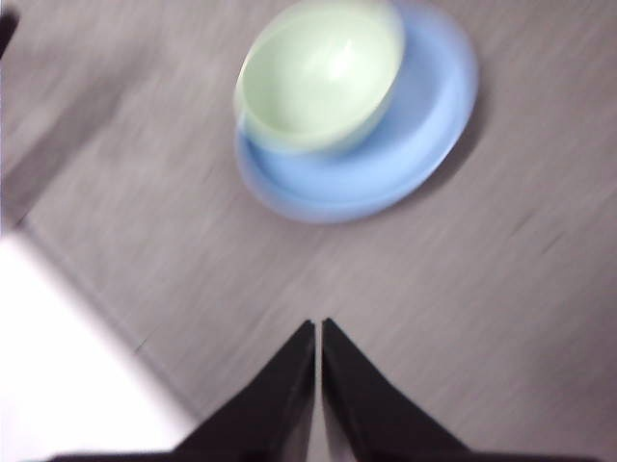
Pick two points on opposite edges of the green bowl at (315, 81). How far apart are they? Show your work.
Actual size ≈ 13.6 cm
Edge pixels: (239, 77), (395, 77)
Apparent size = 395 − 239 = 156 px
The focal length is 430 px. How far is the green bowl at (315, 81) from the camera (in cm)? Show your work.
Distance = focal length × actual size / apparent size = 430 × 13.6 / 156 = 37.5 cm
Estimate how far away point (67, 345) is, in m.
0.389
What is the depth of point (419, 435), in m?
0.069
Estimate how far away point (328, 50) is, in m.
0.411
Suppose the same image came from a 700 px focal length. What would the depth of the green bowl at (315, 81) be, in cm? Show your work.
Distance = focal length × actual size / apparent size = 700 × 13.6 / 156 = 61.0 cm
